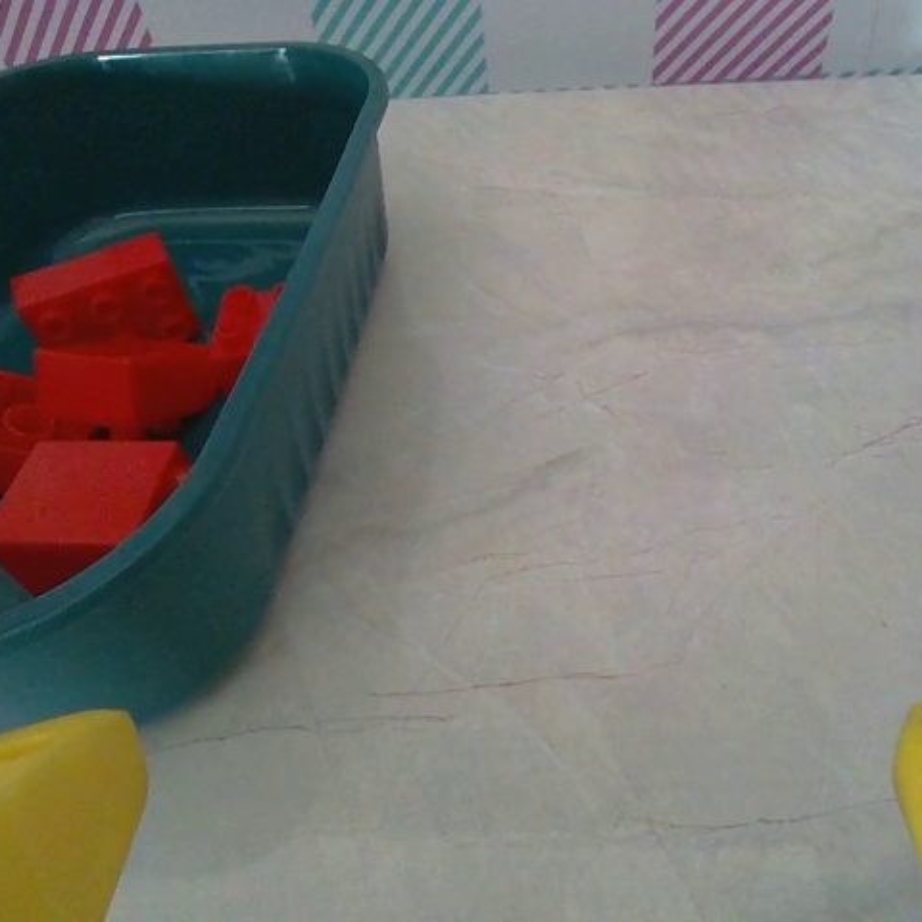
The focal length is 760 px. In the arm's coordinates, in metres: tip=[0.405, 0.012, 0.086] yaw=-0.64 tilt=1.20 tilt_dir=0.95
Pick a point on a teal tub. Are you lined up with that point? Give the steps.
Teal tub: pixel (239, 152)
Where the gripper would land if lowered vertically: (538, 896)
Offset right in the image ~ -0.108 m
Offset up in the image ~ 0.252 m
Image right, in the arm's axes = (cos(yaw), sin(yaw)) = (cos(-0.64), sin(-0.64)) = (0.802, -0.597)
Image up, in the arm's axes = (-sin(yaw), cos(yaw)) = (0.597, 0.802)
Move = offset right * image right + offset up * image up = -0.108 * (0.802, -0.597) + 0.252 * (0.597, 0.802) = (0.064, 0.267) m
Goal = tip + move = (0.405, 0.012) + (0.064, 0.267) = (0.469, 0.279) m
Distance to move = sqrt(0.064**2 + 0.267**2) = 0.275 m
Lined up (within 0.02 m)? 0.275 >= 0.02, so no
